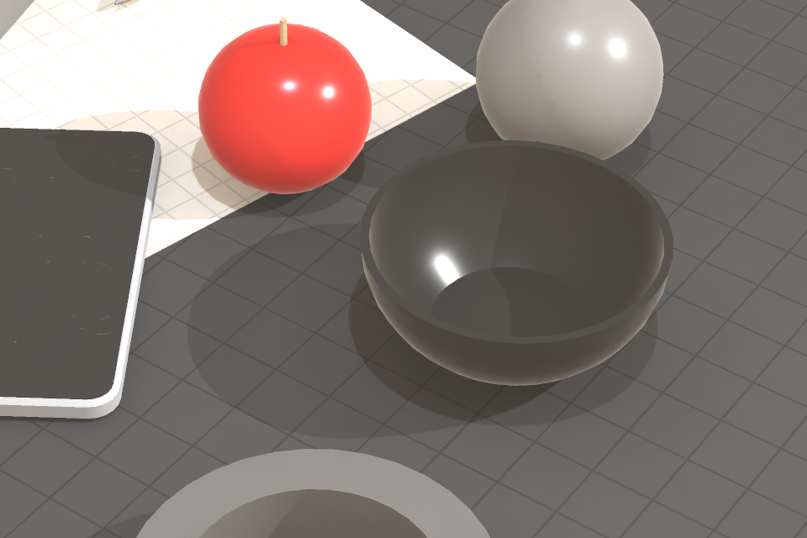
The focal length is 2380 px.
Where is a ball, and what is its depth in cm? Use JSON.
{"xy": [570, 73], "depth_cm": 81.2}
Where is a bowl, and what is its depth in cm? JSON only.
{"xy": [515, 259], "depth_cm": 81.0}
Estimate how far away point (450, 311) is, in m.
0.793
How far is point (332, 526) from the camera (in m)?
0.713
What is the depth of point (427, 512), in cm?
69.7
